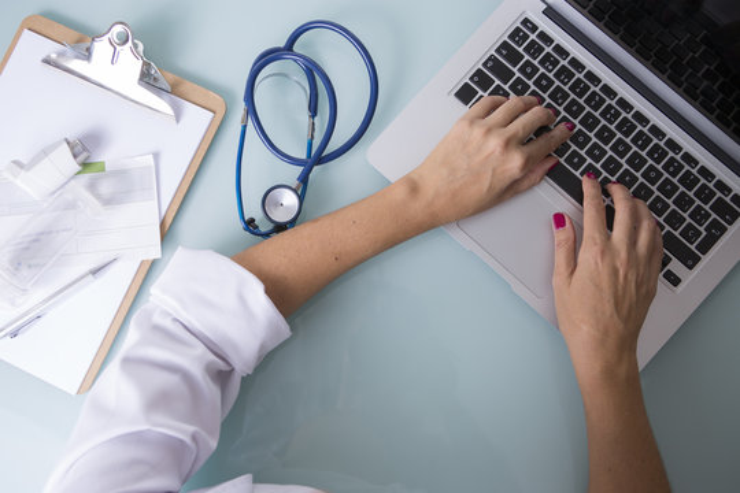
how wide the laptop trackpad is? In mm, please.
98
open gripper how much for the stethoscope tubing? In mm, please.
120
